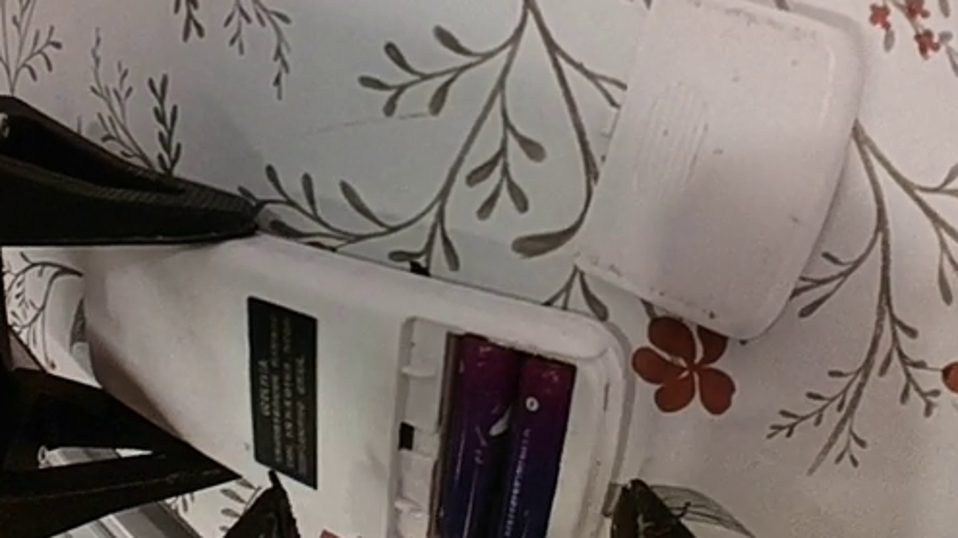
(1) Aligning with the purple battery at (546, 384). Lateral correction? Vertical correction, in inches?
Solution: 0.6 in right, 0.6 in up
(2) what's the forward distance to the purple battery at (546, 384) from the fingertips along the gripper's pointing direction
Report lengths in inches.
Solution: 0.5 in
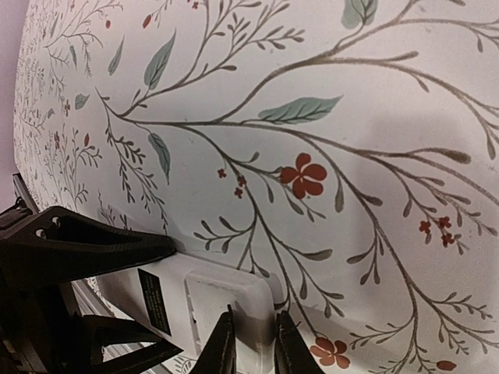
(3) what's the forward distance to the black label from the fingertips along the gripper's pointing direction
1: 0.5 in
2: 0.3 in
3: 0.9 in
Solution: 3
